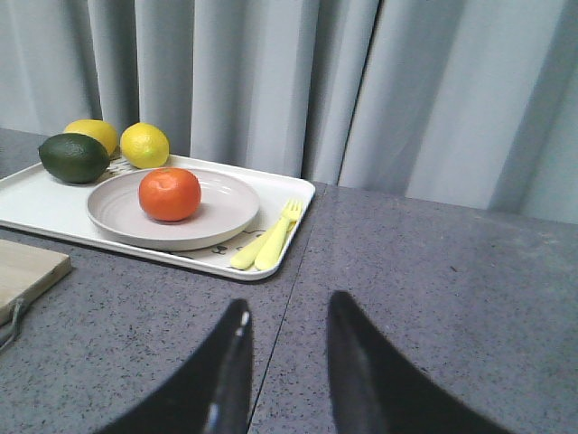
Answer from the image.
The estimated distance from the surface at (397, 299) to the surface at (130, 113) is 21.6 inches.
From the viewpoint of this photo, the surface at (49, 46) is 27.2 inches away.
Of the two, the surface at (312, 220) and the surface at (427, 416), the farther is the surface at (312, 220).
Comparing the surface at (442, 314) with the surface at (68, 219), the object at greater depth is the surface at (68, 219).
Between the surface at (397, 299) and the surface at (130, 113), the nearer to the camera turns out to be the surface at (397, 299).
